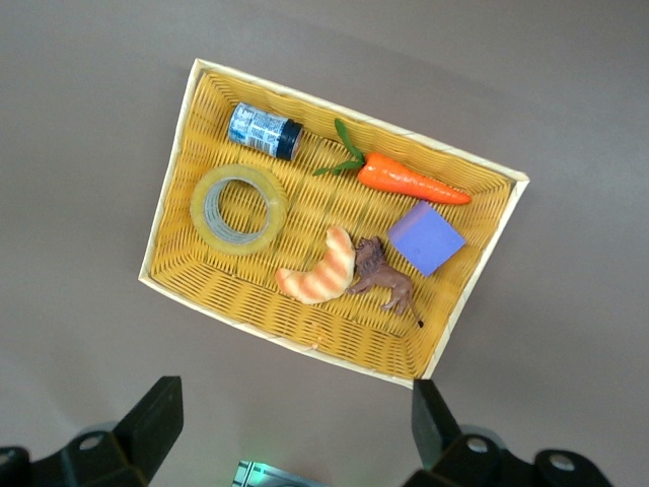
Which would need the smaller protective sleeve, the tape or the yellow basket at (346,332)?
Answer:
the tape
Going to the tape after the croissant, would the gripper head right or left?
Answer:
left
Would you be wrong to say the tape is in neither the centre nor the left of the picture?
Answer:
yes
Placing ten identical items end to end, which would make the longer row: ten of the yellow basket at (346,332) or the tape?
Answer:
the yellow basket
